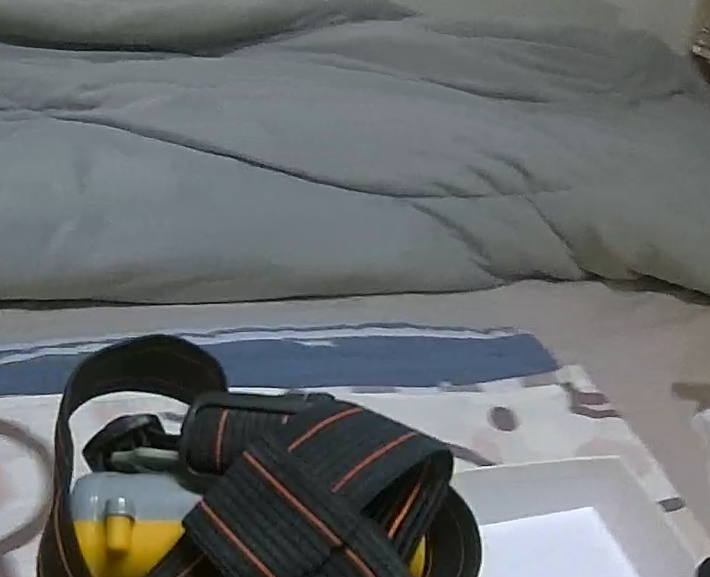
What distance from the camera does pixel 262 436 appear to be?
108 mm

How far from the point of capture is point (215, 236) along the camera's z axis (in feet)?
1.98

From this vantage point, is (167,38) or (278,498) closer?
(278,498)

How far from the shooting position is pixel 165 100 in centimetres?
65.4

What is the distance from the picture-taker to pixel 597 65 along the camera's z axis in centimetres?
108.2

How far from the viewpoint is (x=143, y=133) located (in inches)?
24.65

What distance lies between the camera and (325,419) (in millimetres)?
119

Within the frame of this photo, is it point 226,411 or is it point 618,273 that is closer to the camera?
point 226,411

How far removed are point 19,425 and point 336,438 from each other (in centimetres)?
34.4

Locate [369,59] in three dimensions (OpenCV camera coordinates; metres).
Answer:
(0.029, -0.332, 0.923)

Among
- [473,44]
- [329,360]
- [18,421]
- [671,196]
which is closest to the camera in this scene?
[18,421]

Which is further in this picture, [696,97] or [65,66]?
[696,97]

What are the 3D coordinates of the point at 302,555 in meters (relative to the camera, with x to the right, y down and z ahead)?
(-0.008, 0.041, 0.096)

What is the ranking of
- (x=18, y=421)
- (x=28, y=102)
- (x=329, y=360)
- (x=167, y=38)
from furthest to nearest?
(x=167, y=38) > (x=28, y=102) > (x=329, y=360) > (x=18, y=421)

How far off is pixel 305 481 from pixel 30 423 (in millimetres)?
348

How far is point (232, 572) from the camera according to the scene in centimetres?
9.5

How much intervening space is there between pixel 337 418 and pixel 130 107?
60.1cm

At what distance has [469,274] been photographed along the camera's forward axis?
2.449 ft

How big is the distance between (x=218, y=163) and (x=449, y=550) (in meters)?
0.55

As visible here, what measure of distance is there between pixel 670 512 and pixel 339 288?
37.3 cm

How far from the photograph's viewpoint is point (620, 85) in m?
1.10

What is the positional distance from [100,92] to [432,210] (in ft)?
1.20

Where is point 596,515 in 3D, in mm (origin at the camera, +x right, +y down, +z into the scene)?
(187, 159, 461)
